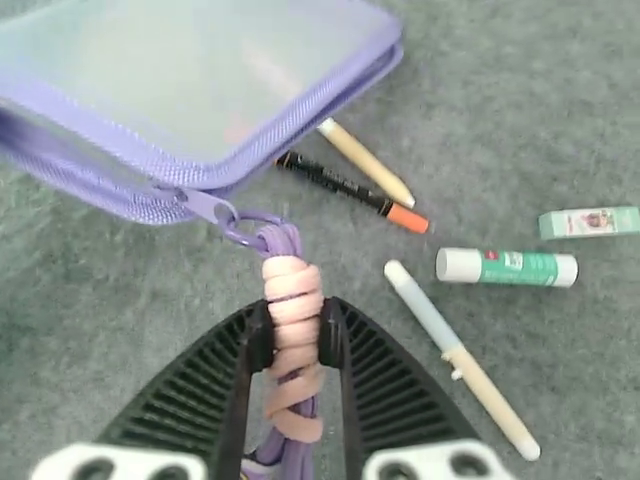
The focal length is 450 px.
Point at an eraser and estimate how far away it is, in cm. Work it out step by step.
Location: (590, 221)
Opposite edges: (588, 208), (590, 236)
Apparent span = √((590 − 588)² + (236 − 208)²) = 28 px
Real span ≈ 1.7 cm
Distance from the camera = focal length × real span ÷ apparent span = 450 × 1.7 ÷ 28 = 27.3 cm
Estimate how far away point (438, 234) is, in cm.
28.1
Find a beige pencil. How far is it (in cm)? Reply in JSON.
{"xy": [365, 163], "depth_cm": 27.6}
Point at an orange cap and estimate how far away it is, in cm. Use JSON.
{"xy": [408, 218], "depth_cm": 27.3}
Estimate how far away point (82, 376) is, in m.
0.256
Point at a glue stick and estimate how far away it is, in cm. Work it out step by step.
Location: (505, 266)
Opposite edges: (435, 264), (578, 270)
Apparent span = √((578 − 435)² + (270 − 264)²) = 143 px
Real span ≈ 8.1 cm
Distance from the camera = focal length × real span ÷ apparent span = 450 × 8.1 ÷ 143 = 25.5 cm
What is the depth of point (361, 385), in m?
0.099
